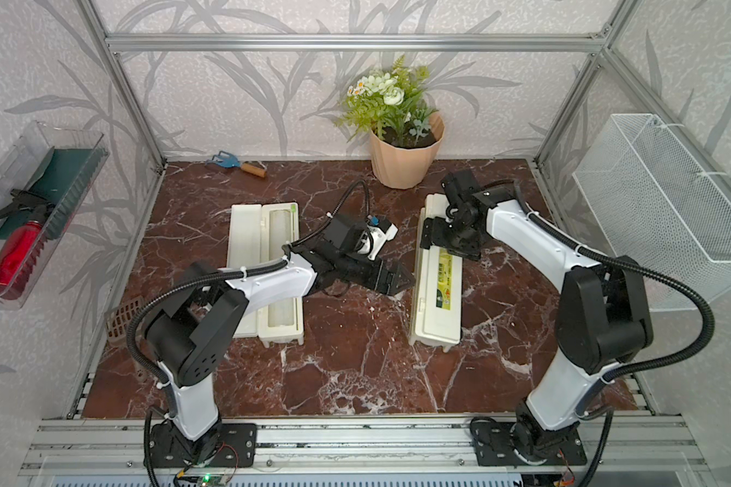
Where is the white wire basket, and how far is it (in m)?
(675, 233), 0.645 m
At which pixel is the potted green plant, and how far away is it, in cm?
(389, 103), 94.1 cm
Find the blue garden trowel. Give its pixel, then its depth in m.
(222, 158), 1.244 m
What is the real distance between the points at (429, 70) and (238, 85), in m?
0.504
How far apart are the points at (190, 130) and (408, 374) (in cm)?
87.9
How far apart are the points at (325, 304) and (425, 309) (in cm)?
23.7
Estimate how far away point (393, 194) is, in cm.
114.4
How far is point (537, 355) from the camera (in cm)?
86.3
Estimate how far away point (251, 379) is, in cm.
83.0
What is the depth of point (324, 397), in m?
0.809
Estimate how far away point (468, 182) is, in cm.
75.5
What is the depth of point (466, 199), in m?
0.701
